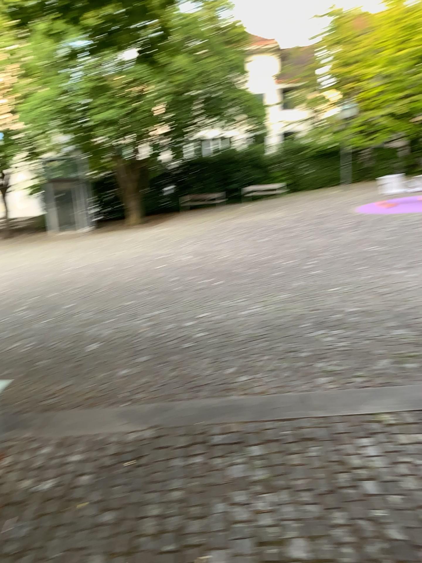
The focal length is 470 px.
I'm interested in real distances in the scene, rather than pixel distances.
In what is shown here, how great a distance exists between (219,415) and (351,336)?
192 cm

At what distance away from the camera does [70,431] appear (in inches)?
120

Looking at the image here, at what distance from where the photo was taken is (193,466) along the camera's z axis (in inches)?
98.8

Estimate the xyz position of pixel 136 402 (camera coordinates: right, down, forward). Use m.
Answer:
(-0.58, 0.94, 3.59)

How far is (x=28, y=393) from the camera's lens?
4.05 meters

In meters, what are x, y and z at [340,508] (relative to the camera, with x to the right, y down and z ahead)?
(0.58, 1.02, 2.10)

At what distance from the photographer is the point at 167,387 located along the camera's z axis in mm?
3879

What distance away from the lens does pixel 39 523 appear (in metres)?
2.19

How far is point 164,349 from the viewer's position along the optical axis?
480 cm

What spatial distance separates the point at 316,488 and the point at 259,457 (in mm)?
377

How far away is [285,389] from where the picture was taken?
3539 mm

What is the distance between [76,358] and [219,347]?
150 centimetres

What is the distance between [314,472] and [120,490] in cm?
98

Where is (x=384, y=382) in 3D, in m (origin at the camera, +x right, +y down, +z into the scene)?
(1.25, 0.74, 3.39)

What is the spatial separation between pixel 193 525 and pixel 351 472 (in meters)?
0.83

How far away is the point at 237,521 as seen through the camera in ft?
6.83

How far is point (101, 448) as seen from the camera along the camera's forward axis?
109 inches
